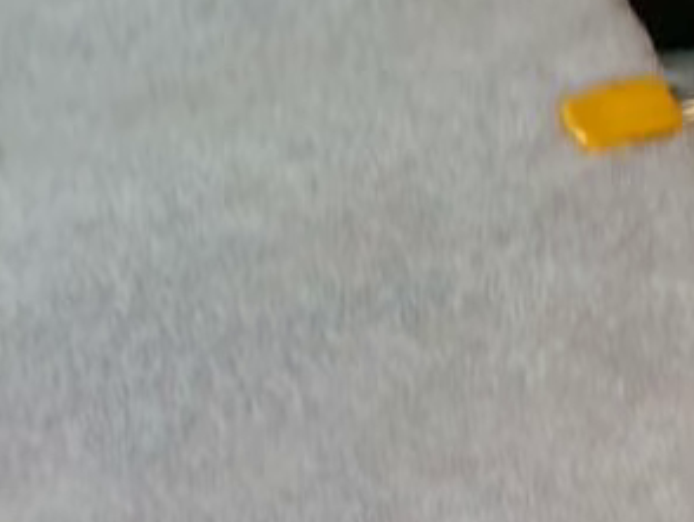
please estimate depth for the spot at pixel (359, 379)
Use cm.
41.7 centimeters.
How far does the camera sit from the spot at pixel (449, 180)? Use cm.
46.6 centimeters.
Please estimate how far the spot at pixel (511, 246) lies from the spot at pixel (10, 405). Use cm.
15.9 centimeters.
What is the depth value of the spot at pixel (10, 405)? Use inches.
17.0 inches.
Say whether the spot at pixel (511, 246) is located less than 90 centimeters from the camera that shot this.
Yep.
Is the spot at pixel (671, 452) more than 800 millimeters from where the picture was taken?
Nope.
